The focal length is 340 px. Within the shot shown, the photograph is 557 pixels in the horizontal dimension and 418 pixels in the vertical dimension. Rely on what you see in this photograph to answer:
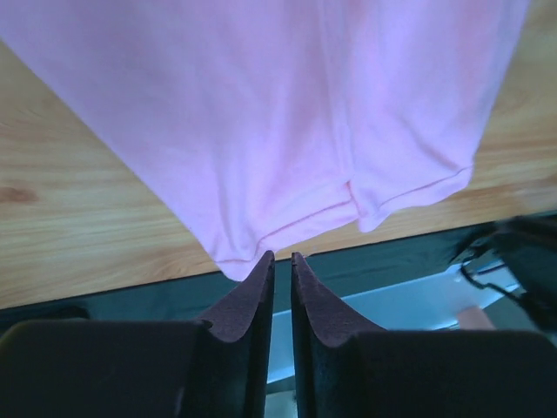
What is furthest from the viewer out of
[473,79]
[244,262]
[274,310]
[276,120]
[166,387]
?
[274,310]

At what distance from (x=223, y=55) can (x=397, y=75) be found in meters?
0.094

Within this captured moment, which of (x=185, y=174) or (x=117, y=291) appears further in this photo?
(x=117, y=291)

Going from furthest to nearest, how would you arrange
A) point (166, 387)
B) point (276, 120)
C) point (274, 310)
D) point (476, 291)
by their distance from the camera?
point (476, 291), point (274, 310), point (276, 120), point (166, 387)

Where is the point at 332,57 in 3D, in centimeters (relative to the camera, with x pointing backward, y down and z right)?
(-15.9, -7.2, 2.3)

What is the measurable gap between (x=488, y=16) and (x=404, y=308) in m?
0.524

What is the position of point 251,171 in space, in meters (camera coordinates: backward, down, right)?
(-0.200, -0.024, -0.019)

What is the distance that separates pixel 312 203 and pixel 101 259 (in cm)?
15.0

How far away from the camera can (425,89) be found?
0.194 m

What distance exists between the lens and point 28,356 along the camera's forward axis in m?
0.031

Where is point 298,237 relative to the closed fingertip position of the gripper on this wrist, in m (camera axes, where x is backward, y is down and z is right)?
(-0.120, 0.000, 0.012)

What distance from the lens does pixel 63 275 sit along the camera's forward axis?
22.9 cm

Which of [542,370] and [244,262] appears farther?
[244,262]

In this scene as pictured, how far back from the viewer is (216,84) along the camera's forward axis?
5.95 inches

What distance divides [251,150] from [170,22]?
0.077 metres

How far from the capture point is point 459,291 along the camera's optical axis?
2.080ft

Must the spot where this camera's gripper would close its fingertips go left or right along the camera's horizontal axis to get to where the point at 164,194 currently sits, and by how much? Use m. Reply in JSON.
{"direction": "left", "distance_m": 0.068}

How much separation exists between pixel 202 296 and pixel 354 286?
0.196 metres

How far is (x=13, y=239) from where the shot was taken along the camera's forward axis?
0.615ft

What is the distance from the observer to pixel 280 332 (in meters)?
0.475

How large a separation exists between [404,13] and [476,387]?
16.5 cm

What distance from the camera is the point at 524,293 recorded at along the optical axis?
415 millimetres

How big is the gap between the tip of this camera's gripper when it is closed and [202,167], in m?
0.073

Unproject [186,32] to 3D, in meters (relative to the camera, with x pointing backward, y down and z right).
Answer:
(-0.130, -0.069, -0.038)

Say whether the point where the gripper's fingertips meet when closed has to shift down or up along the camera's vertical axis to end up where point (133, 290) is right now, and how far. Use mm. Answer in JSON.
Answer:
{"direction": "down", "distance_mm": 43}

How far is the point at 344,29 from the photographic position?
14.9 cm

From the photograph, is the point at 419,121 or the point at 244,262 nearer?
the point at 419,121
